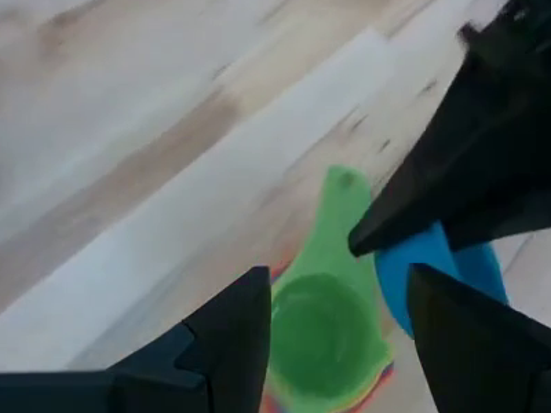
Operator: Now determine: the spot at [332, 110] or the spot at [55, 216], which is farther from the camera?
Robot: spot at [332, 110]
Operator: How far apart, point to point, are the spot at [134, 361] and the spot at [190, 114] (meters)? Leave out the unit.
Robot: 0.270
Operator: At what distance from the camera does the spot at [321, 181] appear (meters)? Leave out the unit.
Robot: 0.334
